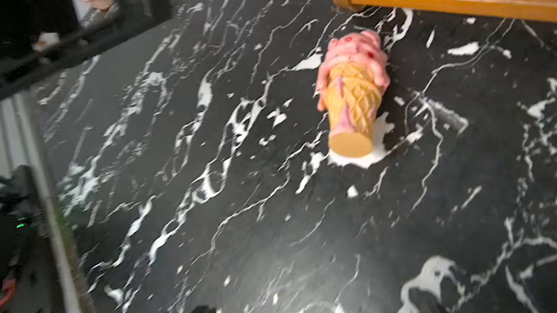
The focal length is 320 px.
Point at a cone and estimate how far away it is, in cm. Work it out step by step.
Position in the image: (353, 97)
Edge pixels: (326, 105), (375, 114)
Apparent size = sqrt((375 - 326)^2 + (114 - 105)^2) = 50 px
True size ≈ 2.6 cm
Distance from the camera = focal length * true size / apparent size = 320 * 2.6 / 50 = 16.6 cm
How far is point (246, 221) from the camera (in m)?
0.205
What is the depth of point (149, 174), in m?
0.262
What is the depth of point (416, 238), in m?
0.156
